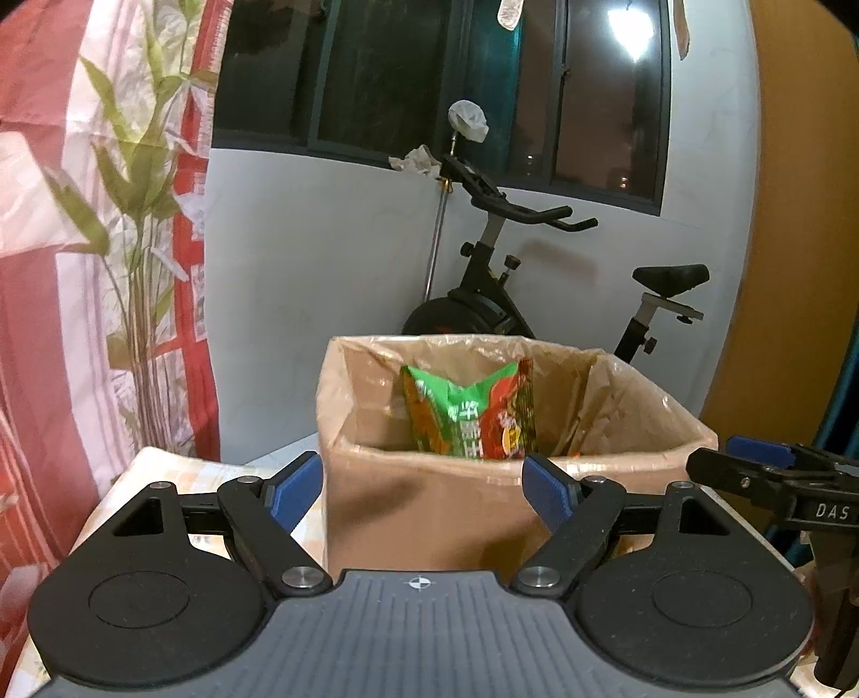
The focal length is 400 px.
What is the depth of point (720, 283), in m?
1.061
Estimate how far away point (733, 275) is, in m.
1.022
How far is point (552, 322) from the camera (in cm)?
150.5
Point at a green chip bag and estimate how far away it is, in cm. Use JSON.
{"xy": [487, 417], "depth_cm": 33.3}
